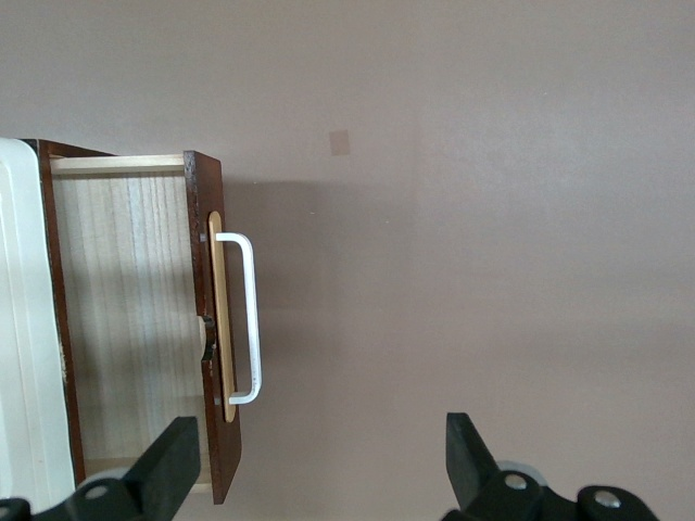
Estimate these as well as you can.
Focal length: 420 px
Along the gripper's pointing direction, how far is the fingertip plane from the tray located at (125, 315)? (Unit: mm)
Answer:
250 millimeters.
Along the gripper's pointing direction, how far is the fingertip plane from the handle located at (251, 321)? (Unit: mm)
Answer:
246 millimeters.
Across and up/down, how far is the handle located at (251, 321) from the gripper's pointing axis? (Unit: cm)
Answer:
Left by 8 centimeters / down by 4 centimeters.
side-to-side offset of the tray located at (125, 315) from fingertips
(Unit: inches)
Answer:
Left by 8 inches.
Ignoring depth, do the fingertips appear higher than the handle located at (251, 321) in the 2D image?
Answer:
No.
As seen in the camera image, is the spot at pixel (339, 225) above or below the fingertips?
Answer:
Above.
